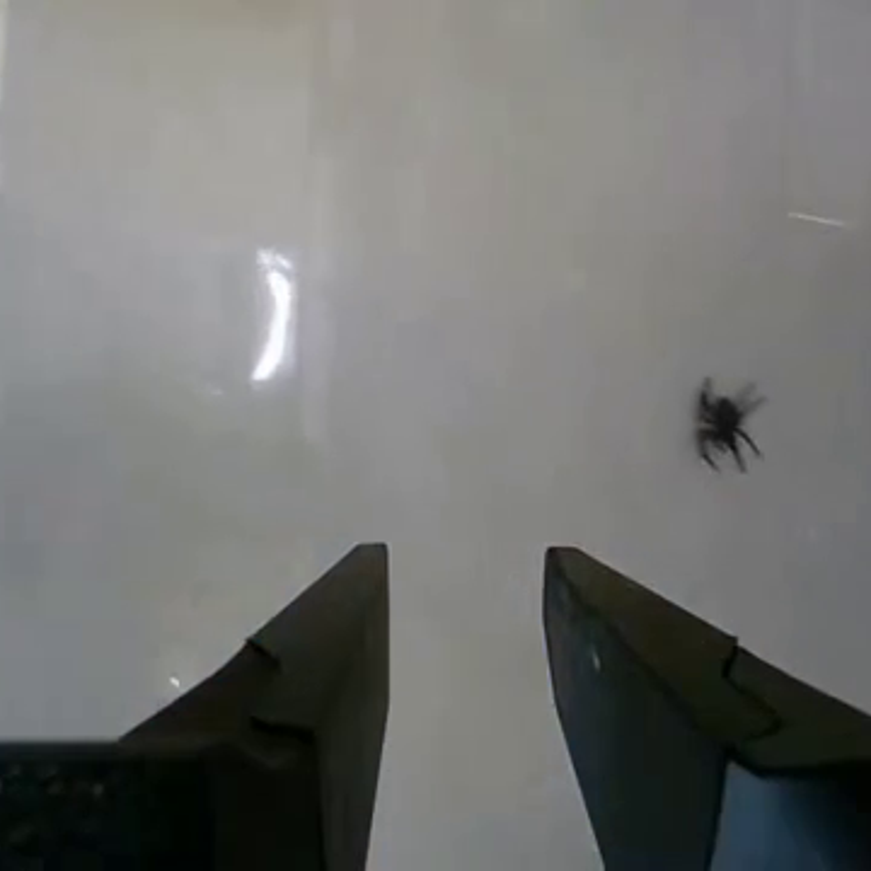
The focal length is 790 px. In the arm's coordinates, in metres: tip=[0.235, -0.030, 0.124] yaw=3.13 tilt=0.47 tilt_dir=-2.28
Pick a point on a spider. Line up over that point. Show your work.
Spider: at (722, 410)
Spot straight below the gripper: (299, 511)
Gap right in the picture: about 0.154 m
Gap up in the picture: about 0.032 m
Picture right, in the arm's axes = (cos(yaw), sin(yaw)) = (cos(3.13), sin(3.13)) = (-1.000, 0.012)
Picture up, in the arm's axes = (-sin(yaw), cos(yaw)) = (-0.012, -1.000)
Move = gap right * picture right + gap up * picture up = 0.154 * (-1.000, 0.012) + 0.032 * (-0.012, -1.000) = (-0.154, -0.030) m
Goal = tip + move = (0.235, -0.030) + (-0.154, -0.030) = (0.081, -0.060) m
Length of the move = sqrt((-0.154)^2 + (-0.030)^2) = 0.157 m
Already lined up (within 0.02 m)? 0.157 >= 0.02, so no
